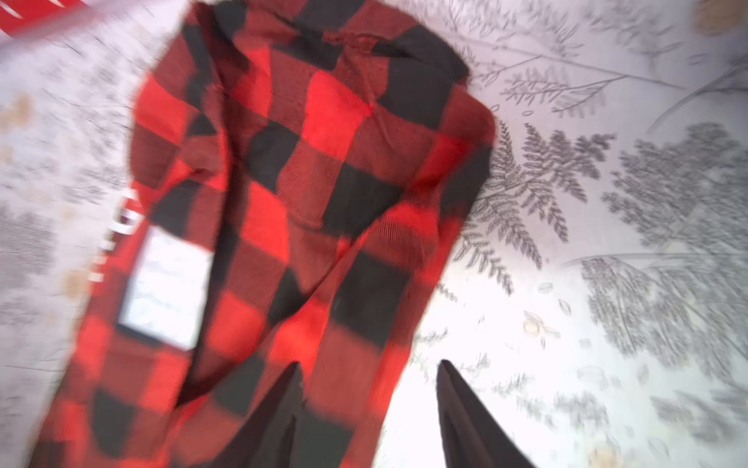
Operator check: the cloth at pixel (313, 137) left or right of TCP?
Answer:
Left
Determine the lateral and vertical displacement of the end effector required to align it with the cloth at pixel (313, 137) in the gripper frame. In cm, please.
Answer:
Left by 3.3 cm and up by 6.1 cm
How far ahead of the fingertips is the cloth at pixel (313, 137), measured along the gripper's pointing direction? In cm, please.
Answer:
10.6 cm
